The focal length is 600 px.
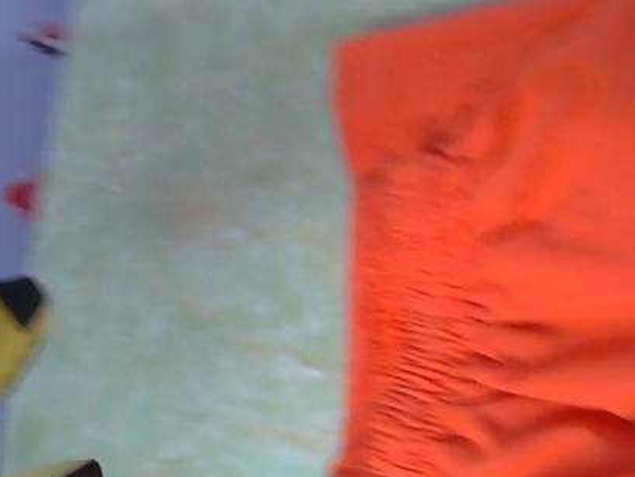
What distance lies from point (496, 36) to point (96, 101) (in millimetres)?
422

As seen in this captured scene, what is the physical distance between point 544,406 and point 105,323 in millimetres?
400

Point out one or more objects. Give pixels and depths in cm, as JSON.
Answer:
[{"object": "cloth", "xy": [586, 294], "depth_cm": 23.6}]

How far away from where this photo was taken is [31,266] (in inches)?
25.09

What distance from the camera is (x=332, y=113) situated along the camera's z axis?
391 millimetres

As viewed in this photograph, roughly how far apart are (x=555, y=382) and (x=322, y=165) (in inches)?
8.20

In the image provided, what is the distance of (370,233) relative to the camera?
32.8 cm

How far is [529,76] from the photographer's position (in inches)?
9.86

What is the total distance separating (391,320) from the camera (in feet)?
1.031

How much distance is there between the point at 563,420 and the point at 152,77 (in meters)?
0.440

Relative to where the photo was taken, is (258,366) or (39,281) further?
(39,281)

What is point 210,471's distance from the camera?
424 mm

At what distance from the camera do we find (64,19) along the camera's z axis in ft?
2.333

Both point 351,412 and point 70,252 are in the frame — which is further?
point 70,252

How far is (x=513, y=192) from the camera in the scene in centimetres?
25.3

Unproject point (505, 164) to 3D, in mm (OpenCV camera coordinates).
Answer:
(81, -32, 253)

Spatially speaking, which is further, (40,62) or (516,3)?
(40,62)

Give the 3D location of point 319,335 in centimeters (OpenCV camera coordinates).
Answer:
(0.2, 6.0, 37.4)
